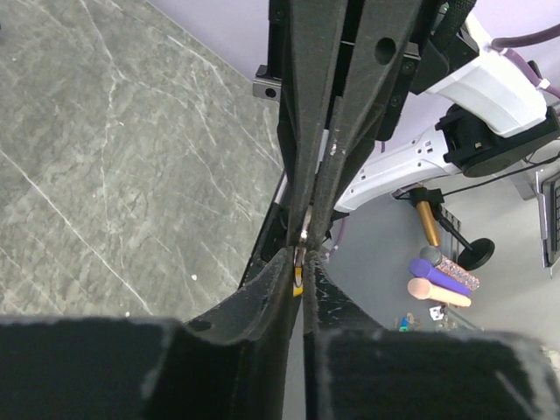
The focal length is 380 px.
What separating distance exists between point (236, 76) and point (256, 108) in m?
0.078

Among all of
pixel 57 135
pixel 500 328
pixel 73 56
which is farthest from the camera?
pixel 500 328

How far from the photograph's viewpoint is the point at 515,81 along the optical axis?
341 mm

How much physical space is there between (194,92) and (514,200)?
3.365ft

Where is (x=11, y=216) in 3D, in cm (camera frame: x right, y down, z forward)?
(-32.9, 0.8, 49.2)

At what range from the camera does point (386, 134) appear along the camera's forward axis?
7.70 inches

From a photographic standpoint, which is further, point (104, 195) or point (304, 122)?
point (104, 195)

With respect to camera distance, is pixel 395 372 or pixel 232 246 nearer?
pixel 395 372

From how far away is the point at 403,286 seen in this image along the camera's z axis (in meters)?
0.848

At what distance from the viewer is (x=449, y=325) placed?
2.923 ft

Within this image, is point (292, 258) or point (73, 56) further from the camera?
point (73, 56)

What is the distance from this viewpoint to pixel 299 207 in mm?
145

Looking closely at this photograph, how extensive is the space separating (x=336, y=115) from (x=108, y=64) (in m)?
0.612

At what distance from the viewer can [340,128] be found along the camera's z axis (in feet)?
0.463

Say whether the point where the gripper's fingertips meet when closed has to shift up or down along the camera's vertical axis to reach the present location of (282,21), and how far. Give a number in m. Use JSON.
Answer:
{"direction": "up", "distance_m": 0.099}

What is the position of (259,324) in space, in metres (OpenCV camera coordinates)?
(-0.004, 0.023, 0.077)

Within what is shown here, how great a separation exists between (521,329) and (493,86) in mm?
1977

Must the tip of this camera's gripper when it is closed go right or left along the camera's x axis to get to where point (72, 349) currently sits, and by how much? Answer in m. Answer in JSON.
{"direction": "left", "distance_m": 0.026}

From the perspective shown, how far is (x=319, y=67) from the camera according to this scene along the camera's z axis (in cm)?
14.0

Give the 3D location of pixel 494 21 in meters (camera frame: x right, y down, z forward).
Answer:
(0.371, -0.326, 0.617)

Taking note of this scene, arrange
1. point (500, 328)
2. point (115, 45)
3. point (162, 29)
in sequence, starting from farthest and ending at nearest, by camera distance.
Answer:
point (500, 328)
point (162, 29)
point (115, 45)

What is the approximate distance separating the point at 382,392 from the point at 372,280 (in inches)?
31.67

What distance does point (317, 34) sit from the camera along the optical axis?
138 mm

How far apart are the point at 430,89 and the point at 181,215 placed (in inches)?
16.76

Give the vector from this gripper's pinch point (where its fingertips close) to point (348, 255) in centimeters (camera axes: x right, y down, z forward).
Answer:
(13.8, 7.8, 63.4)

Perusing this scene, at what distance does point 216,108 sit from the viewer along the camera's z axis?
72.9 centimetres

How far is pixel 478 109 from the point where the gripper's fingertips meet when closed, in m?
0.320
